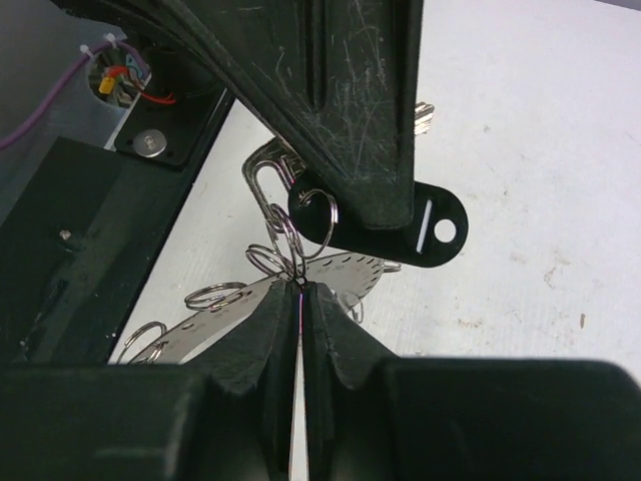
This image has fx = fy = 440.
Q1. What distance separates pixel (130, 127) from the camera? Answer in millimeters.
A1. Looks like 395 mm.

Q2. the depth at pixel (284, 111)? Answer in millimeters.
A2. Close to 102 mm.

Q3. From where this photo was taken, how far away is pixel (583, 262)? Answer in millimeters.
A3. I'd say 377 mm.

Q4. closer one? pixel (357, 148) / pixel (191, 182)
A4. Going with pixel (357, 148).

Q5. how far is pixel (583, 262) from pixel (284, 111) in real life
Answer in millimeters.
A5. They're about 365 mm apart.

